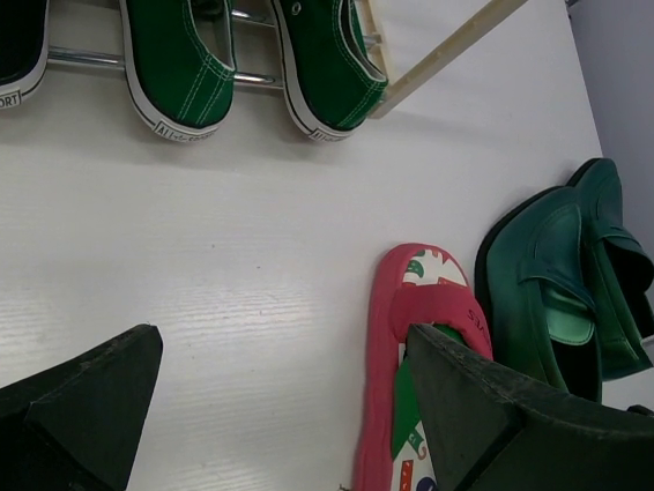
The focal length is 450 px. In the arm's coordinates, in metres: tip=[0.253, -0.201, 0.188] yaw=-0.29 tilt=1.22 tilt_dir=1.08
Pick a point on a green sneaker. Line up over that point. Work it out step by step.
Green sneaker: at (179, 81)
Where the gripper would land: (160, 374)
Gap right in the image ≈ -0.021 m (measured parallel to the ground, though from here the point appears right of the landing spot)
Gap up in the image ≈ 0.164 m
Image right, in the arm's axes = (cos(yaw), sin(yaw)) = (cos(-0.29), sin(-0.29)) = (0.958, -0.286)
Image up, in the arm's axes = (-sin(yaw), cos(yaw)) = (0.286, 0.958)
Move = gap right × image right + gap up × image up = -0.021 × (0.958, -0.286) + 0.164 × (0.286, 0.958) = (0.027, 0.163) m
Goal = tip + move = (0.253, -0.201) + (0.027, 0.163) = (0.280, -0.038) m
Length of the move = √(0.027² + 0.163²) = 0.165 m
Lined up before moving (within 0.02 m)? 0.165 ≥ 0.02, so no
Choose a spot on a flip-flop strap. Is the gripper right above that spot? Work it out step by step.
Flip-flop strap: at (450, 305)
Where the gripper would land: (160, 374)
Gap right in the image ≈ 0.184 m
Gap up in the image ≈ 0.050 m
Image right, in the arm's axes = (cos(yaw), sin(yaw)) = (cos(-0.29), sin(-0.29)) = (0.958, -0.286)
Image up, in the arm's axes = (-sin(yaw), cos(yaw)) = (0.286, 0.958)
Move = gap right × image right + gap up × image up = 0.184 × (0.958, -0.286) + 0.050 × (0.286, 0.958) = (0.191, -0.005) m
Goal = tip + move = (0.253, -0.201) + (0.191, -0.005) = (0.444, -0.206) m
Length of the move = √(0.191² + (-0.005)²) = 0.191 m
Lined up (within 0.02 m)? 0.191 ≥ 0.02, so no
